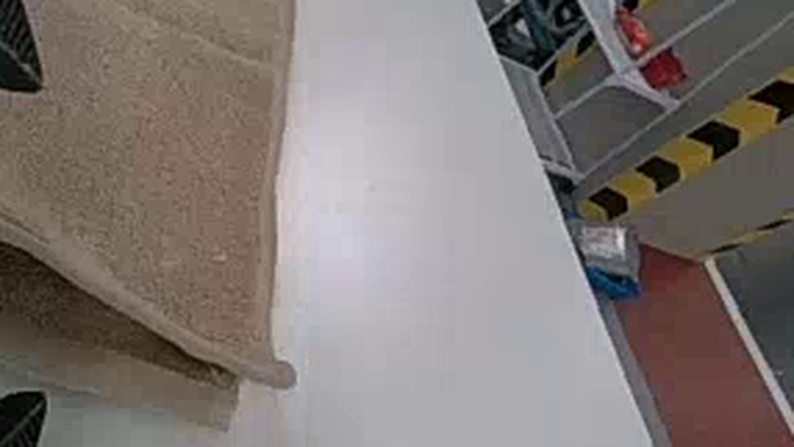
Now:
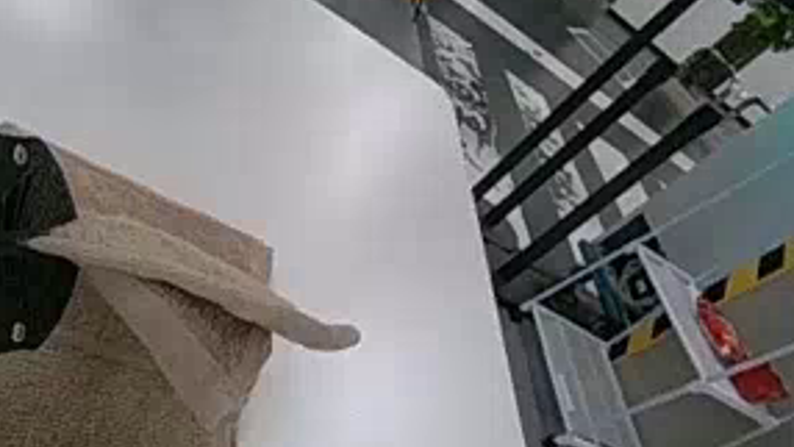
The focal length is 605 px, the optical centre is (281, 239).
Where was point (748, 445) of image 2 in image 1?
[654, 129]
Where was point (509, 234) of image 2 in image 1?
out of view
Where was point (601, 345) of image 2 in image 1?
[533, 75]
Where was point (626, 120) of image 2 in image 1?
out of view
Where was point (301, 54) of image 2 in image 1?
out of view
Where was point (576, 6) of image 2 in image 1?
out of view
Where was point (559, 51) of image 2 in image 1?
out of view
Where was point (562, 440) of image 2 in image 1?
hidden
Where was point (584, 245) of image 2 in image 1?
out of view
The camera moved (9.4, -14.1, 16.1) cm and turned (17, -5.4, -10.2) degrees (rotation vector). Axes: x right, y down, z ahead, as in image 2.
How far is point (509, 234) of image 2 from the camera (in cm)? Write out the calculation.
Match in image 1: out of view, so can't triangulate
Depth by eye ≈ 264.3 cm
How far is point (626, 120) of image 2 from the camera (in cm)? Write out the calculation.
Match in image 1: out of view, so can't triangulate
Depth by eye ≈ 546.8 cm
